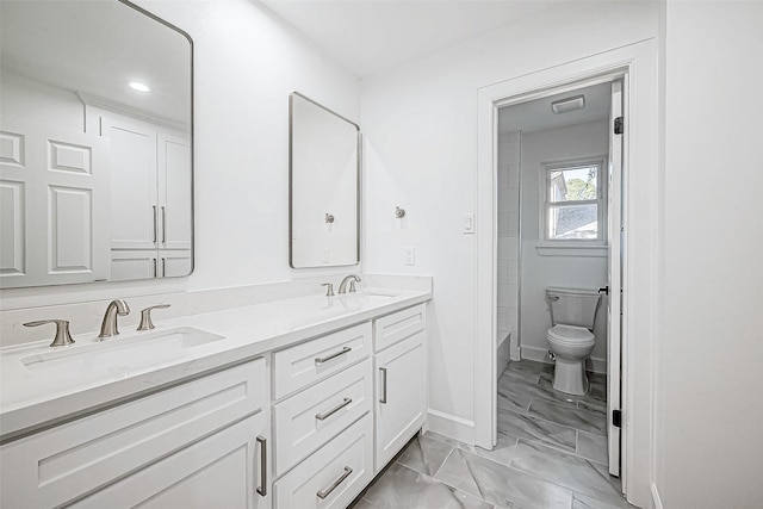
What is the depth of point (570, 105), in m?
2.719
